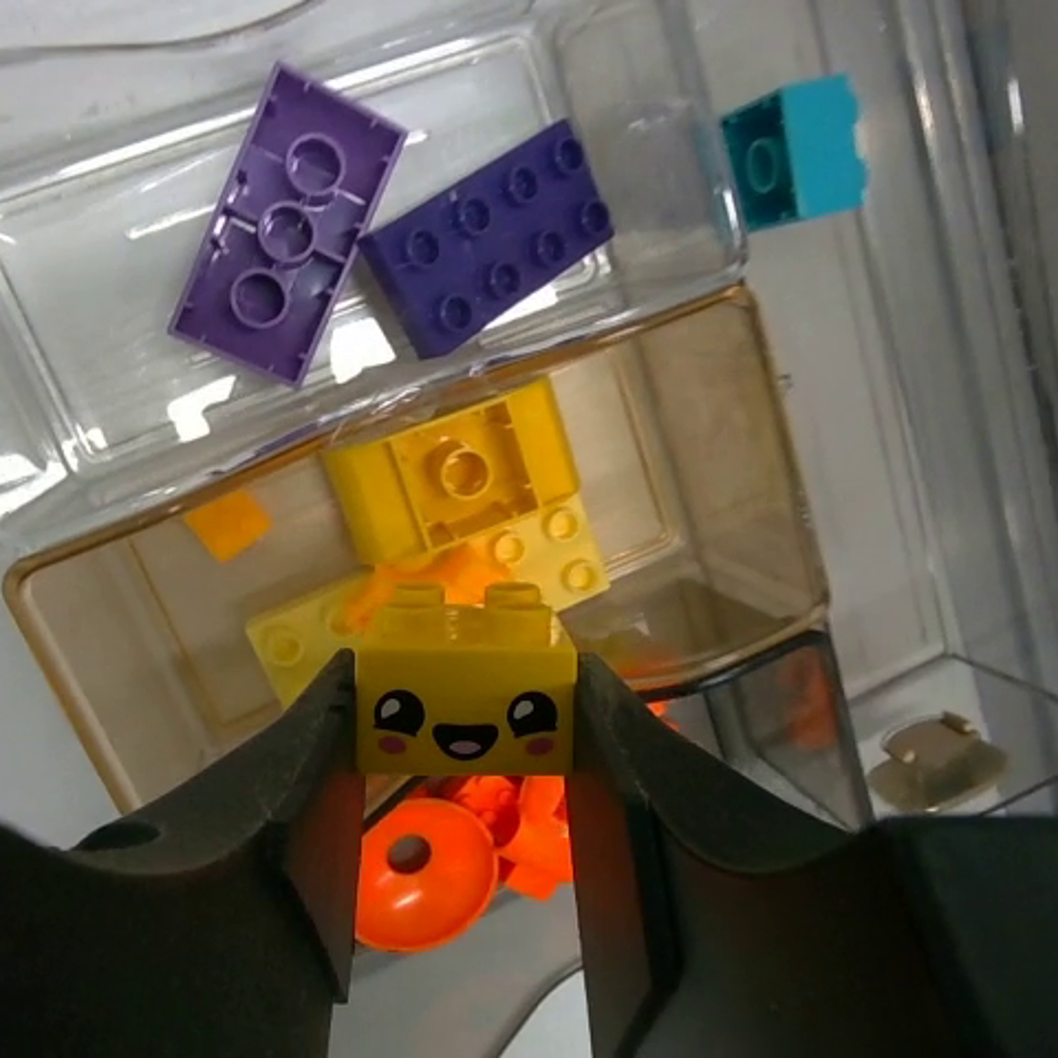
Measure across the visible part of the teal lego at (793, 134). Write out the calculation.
Real size: about 3.1 cm
Edge pixels: (783, 89), (812, 218)
Size in the image = sqrt((812 - 783)^2 + (218 - 89)^2) = 132 px
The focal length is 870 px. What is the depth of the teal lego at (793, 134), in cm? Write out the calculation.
Depth = focal length * real size / size in the image = 870 * 3.1 / 132 = 20.4 cm
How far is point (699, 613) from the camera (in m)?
0.24
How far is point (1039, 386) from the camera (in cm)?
29.9
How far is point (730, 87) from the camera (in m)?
0.23
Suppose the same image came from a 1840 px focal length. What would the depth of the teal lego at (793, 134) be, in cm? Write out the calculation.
Depth = focal length * real size / size in the image = 1840 * 3.1 / 132 = 43.2 cm
